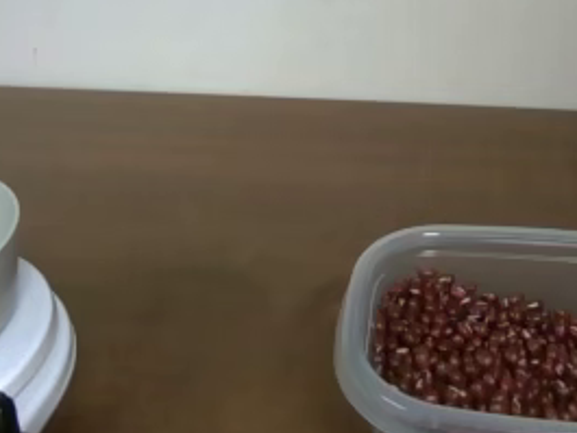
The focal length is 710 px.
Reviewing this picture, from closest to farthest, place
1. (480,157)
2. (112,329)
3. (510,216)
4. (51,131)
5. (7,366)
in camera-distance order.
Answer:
(7,366) → (112,329) → (510,216) → (480,157) → (51,131)

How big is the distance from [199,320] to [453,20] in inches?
13.45

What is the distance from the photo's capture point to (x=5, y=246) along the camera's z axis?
0.980 feet

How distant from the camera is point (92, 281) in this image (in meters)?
0.420

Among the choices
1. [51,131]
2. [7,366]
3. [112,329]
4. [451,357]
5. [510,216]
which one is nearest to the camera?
[451,357]

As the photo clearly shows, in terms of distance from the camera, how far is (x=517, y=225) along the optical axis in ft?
1.466

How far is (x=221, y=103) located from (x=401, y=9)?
0.585 ft

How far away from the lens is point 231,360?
0.359 meters

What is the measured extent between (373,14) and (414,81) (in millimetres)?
70

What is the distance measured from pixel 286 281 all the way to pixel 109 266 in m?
0.106

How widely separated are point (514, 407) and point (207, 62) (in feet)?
1.501

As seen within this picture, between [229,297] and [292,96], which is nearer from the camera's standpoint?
[229,297]

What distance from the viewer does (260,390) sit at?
1.117 feet

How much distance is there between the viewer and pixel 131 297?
0.406 metres

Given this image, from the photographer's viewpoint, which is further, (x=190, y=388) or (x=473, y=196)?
(x=473, y=196)

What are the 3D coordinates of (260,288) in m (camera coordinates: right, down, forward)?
(-0.015, 0.040, 0.407)

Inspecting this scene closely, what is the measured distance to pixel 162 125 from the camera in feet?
1.957

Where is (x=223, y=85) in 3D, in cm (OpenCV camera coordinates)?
(-5.7, -11.8, 64.3)

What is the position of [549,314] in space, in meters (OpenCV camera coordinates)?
(0.115, 0.043, 0.303)

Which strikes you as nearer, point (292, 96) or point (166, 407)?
point (166, 407)

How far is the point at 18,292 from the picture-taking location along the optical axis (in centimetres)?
34.0

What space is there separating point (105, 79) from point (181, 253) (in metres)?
0.287

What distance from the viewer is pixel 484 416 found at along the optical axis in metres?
0.223
